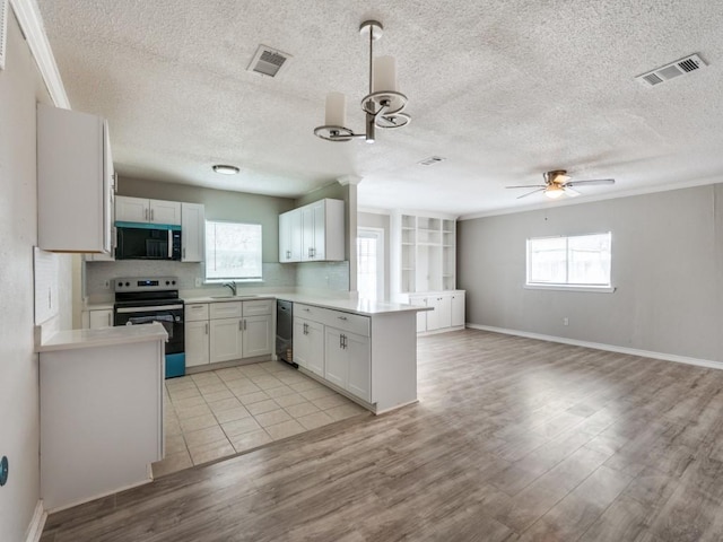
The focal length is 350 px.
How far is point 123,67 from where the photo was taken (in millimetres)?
2133

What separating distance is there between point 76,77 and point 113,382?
1930mm

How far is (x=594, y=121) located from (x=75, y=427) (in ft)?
13.8

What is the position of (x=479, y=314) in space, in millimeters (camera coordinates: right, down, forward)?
(2604, 959, 7793)

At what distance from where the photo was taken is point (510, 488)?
214 centimetres

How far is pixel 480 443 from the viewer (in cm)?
268

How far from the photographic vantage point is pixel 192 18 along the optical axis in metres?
1.72

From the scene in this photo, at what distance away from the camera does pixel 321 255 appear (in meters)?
4.61

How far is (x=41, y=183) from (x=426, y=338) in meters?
5.96

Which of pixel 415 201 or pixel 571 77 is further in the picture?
pixel 415 201

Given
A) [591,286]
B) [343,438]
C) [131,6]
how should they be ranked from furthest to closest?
[591,286], [343,438], [131,6]

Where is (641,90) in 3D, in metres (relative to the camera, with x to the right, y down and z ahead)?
(1.88, -1.21, 2.38)

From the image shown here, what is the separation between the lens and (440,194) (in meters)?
5.83

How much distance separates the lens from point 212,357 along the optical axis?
4.58 m

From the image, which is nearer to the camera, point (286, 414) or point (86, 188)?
point (86, 188)

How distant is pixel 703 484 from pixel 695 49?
8.42 ft

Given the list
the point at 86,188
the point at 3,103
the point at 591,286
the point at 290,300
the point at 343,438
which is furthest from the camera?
the point at 591,286

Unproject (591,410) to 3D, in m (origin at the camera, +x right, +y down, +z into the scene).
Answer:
(2.15, 1.30, 3.30)

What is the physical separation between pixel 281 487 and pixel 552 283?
6.02m

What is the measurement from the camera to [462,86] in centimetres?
235

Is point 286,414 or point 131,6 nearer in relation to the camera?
point 131,6

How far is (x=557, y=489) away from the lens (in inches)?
83.5

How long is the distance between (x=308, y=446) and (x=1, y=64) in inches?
104
